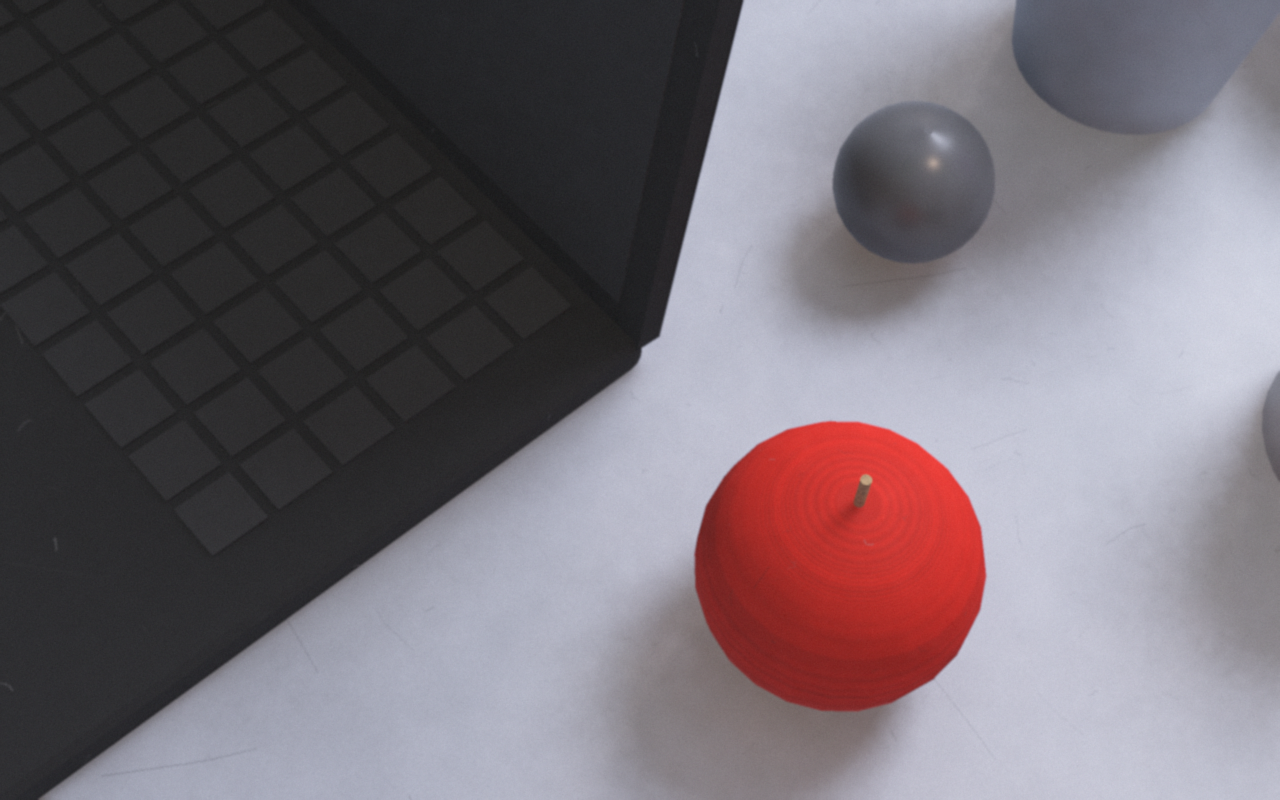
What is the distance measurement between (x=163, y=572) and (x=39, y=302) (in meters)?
0.084

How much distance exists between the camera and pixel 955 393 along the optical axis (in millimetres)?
499

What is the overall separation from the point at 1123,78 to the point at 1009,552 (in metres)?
0.140

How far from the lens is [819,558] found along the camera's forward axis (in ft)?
1.333

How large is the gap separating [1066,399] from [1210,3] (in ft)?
0.352

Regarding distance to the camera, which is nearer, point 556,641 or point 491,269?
point 556,641

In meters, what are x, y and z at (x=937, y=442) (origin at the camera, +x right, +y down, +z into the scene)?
(0.076, 0.011, 0.491)

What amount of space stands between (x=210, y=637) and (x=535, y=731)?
78mm

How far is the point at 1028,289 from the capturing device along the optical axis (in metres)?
0.517

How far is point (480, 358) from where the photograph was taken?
0.481 meters

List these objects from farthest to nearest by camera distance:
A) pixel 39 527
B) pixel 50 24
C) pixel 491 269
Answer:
pixel 50 24 > pixel 491 269 > pixel 39 527

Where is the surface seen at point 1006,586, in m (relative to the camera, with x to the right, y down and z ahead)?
(0.090, 0.046, 0.471)

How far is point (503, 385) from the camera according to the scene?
47.9 centimetres

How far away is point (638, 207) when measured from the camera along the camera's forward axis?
0.454m

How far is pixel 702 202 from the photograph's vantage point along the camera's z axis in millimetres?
526

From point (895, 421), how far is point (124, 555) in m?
0.195

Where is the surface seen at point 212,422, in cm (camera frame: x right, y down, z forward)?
(-10.5, 0.6, 46.8)

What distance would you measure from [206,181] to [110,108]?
0.124 ft

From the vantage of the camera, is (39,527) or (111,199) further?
(111,199)

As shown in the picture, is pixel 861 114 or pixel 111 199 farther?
pixel 861 114

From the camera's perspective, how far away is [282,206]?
1.648ft

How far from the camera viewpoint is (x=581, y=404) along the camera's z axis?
48.8cm

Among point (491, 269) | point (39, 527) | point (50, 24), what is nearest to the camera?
point (39, 527)
